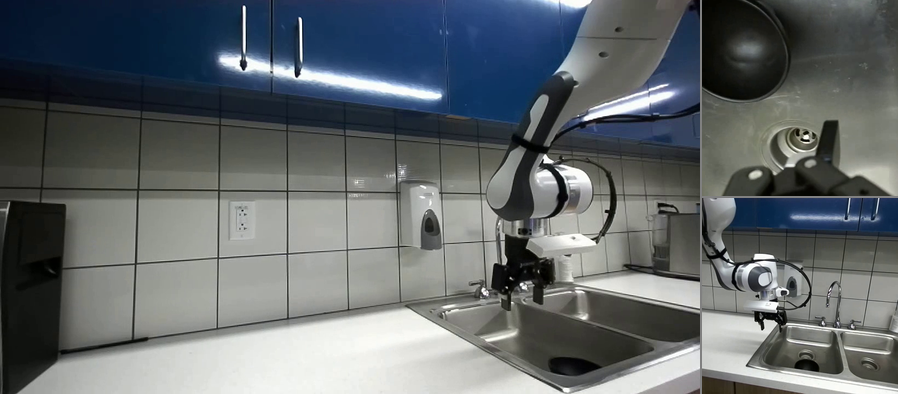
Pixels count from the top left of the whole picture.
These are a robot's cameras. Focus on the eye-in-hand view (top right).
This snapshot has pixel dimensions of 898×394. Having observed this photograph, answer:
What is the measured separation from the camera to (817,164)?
0.383 feet

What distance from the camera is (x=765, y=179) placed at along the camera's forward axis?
110 millimetres

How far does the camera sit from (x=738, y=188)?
4.21 inches

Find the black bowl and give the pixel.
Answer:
(729,46)

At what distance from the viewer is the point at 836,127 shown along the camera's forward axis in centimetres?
14.8

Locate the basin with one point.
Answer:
(852,74)

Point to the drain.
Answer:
(792,142)

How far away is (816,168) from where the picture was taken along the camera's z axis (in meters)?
0.11

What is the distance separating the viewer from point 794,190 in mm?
116
